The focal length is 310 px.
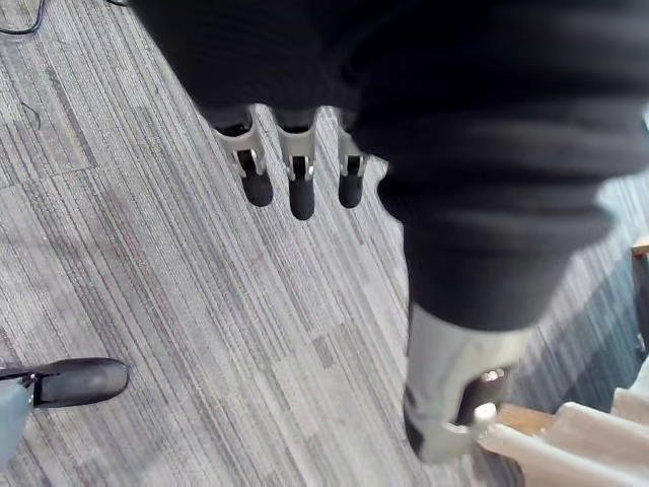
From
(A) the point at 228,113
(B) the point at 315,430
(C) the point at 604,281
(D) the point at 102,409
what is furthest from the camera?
(C) the point at 604,281

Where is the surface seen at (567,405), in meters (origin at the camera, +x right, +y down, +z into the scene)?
(0.542, 0.357, 0.713)

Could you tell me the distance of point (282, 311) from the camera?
65.0cm

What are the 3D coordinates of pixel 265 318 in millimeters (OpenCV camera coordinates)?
(-143, 137, 631)

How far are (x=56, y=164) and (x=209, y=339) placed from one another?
1.276 ft

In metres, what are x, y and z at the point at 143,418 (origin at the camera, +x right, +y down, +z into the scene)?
(-0.318, 0.278, 0.510)

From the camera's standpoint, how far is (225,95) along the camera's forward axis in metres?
0.079

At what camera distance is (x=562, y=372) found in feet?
3.511

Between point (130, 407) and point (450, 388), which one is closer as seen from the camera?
point (450, 388)

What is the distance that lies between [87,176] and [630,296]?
2002 mm

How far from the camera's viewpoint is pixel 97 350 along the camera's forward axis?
1.627 feet

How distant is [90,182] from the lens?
0.525 meters

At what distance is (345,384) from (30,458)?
0.536 m

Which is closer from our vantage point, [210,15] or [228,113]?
[210,15]

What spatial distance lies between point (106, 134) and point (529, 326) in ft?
2.280

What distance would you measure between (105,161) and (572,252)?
67.6cm

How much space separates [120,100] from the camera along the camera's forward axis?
566 millimetres

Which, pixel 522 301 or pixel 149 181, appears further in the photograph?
pixel 149 181

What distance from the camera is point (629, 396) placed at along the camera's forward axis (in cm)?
70.3

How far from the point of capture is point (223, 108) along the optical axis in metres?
0.085

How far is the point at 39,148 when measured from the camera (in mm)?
498

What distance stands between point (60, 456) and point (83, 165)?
1.509 ft

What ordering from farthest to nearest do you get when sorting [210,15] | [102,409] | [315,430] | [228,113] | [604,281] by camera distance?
[604,281]
[315,430]
[102,409]
[228,113]
[210,15]
